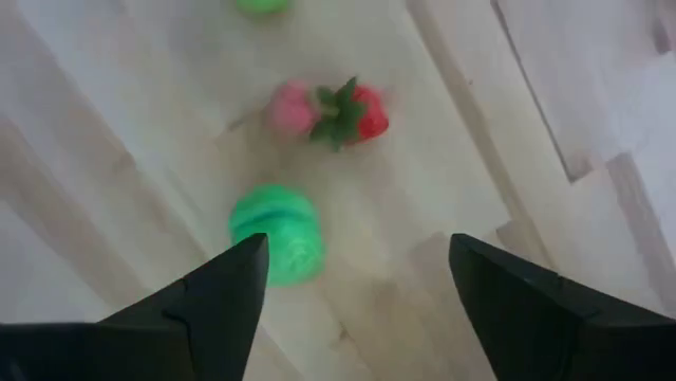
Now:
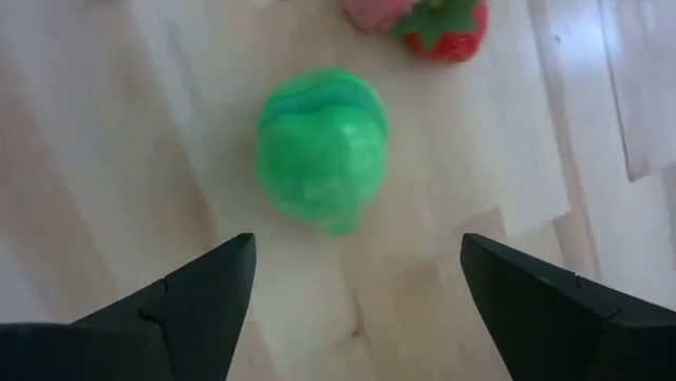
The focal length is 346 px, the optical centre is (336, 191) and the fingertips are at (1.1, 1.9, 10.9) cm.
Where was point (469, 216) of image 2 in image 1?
[415, 242]
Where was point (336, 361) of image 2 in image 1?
[332, 356]
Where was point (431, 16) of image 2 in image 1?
[337, 121]
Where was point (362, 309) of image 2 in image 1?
[343, 321]
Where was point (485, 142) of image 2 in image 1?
[417, 185]
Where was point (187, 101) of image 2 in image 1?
[189, 211]
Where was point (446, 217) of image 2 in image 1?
[396, 247]
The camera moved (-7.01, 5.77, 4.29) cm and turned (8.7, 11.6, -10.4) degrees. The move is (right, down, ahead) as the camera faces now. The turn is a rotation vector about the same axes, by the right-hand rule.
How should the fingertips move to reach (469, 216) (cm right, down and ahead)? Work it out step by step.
Match in image 1: (415, 242)
Lens distortion: small
Corrected for the turn = (415, 242) rotated by (-8.7, -11.6, 10.4) degrees = (330, 303)
Shift in x = 330 - 469 = -139 px
Pixels from centre = 330 - 336 = -6 px
Depth = (focal length × move right - pixels from centre × move ahead) / shift = (346 × (-7.01) - (-6) × 4.29) / (-139) = (-2425.46 - (-25.74)) / (-139) = -2399.72 / (-139) = 17.3 cm
Right of the camera = (x - centre x) × depth / focal length = (469 - 336) × 17.3 / 346 = 6.7 cm
Down from the camera = (y - centre y) × depth / focal length = (216 - 191) × 17.3 / 346 = 1.2 cm
Offset = (right, down, depth) - fingertips = (6.7, 1.2, 17.3) - (1.1, 1.9, 10.9) = (5.6, -0.7, 6.4) cm
Between the fingers? no
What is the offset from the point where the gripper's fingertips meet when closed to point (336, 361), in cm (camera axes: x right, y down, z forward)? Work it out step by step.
Match in image 1: (332, 356)
Lens distortion: small
Corrected for the turn = (332, 356) rotated by (-8.7, -11.6, 10.4) degrees = (218, 422)
Shift in x = 218 - 336 = -118 px
Pixels from centre = 218 - 336 = -118 px
Depth = (focal length × move right - pixels from centre × move ahead) / shift = (346 × (-7.01) - (-118) × 4.29) / (-118) = (-2425.46 - (-506.22)) / (-118) = -1919.24 / (-118) = 16.3 cm
Right of the camera = (x - centre x) × depth / focal length = (336 - 336) × 16.3 / 346 = 0.0 cm
Down from the camera = (y - centre y) × depth / focal length = (361 - 191) × 16.3 / 346 = 8.0 cm
Offset = (right, down, depth) - fingertips = (0.0, 8.0, 16.3) - (1.1, 1.9, 10.9) = (-1.1, 6.1, 5.4) cm
Between the fingers? no
